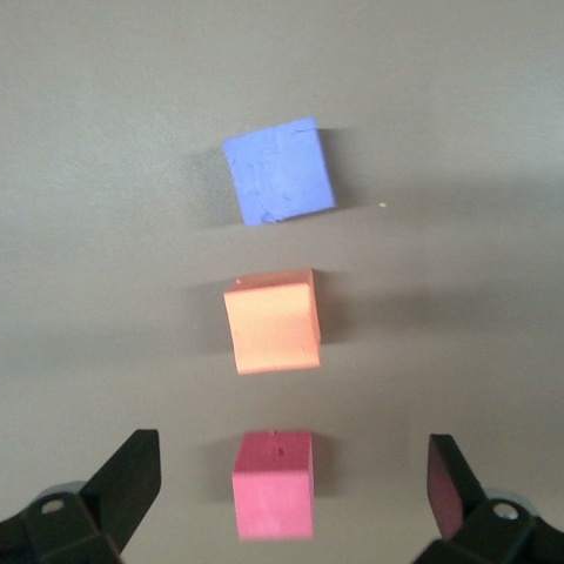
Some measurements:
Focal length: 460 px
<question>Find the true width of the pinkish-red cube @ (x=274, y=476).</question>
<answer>Roughly 6.2 cm</answer>
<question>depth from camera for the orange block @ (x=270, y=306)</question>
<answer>Roughly 31.4 cm</answer>
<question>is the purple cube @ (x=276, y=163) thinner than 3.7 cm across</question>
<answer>No</answer>
